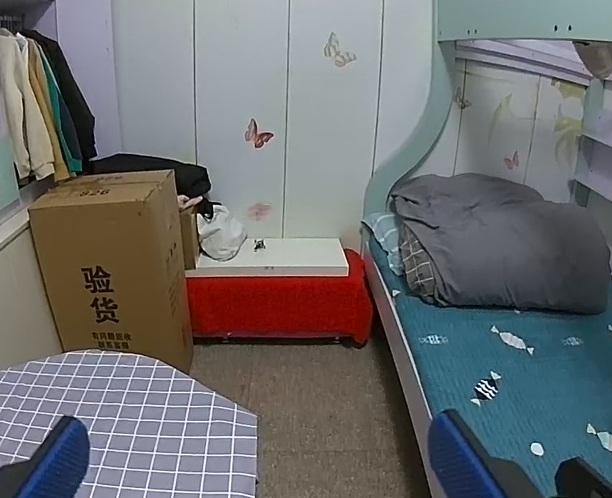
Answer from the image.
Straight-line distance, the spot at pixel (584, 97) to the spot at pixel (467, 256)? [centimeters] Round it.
Around 133 cm.
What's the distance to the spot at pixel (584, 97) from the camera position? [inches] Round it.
Estimated at 75 in.
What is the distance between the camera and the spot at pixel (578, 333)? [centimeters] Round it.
I'd say 139 cm.
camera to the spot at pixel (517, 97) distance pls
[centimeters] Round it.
Approximately 190 cm.
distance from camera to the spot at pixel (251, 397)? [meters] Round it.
Roughly 1.68 m from the viewpoint.
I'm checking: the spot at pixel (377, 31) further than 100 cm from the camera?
yes
